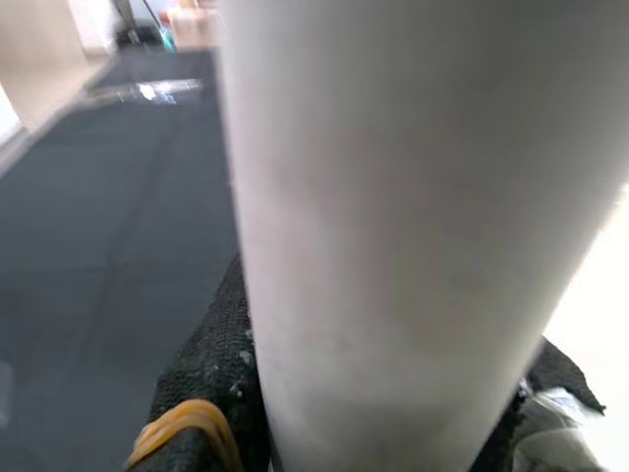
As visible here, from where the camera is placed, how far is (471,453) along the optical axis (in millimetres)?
67

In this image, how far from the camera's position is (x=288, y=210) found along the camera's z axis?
2.05 inches

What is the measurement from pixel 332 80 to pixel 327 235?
0.019m

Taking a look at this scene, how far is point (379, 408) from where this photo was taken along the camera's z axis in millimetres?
63

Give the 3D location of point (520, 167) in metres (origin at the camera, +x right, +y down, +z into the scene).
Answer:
(0.022, -0.007, 0.043)

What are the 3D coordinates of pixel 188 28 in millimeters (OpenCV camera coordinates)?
(-266, -431, 827)

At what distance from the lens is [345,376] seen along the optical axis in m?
0.061

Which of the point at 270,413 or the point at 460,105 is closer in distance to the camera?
the point at 460,105

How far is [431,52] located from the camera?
4.0 centimetres

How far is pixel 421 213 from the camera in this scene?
46mm

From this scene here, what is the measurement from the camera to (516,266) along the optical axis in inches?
1.95

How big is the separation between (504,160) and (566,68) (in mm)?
10

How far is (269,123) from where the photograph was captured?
48 millimetres

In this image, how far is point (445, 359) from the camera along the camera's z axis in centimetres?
5.8

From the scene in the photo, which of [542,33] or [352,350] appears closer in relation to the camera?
[542,33]

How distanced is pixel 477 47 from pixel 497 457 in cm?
6.3

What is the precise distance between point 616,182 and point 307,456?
57mm

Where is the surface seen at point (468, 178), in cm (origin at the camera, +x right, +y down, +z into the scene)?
(1.7, -0.6, 4.4)

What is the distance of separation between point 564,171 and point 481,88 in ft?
0.045

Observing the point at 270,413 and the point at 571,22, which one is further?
the point at 270,413
